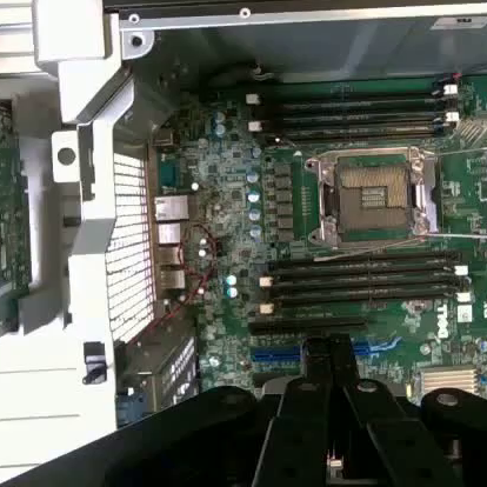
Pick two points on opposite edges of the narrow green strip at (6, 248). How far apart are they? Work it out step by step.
True span ≈ 16.3 cm
Opposite edges: (0, 100), (10, 330)
Span in pixels = sqrt((10 - 0)^2 + (330 - 100)^2) = 230 px
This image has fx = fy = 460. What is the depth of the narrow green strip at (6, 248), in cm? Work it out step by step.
Distance from the camera = focal length * true span / span in pixels = 460 * 16.3 / 230 = 32.6 cm
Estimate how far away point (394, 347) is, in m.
0.360
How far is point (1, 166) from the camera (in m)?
0.317
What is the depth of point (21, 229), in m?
0.345
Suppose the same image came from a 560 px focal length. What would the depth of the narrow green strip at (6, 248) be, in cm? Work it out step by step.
Distance from the camera = focal length * true span / span in pixels = 560 * 16.3 / 230 = 39.7 cm
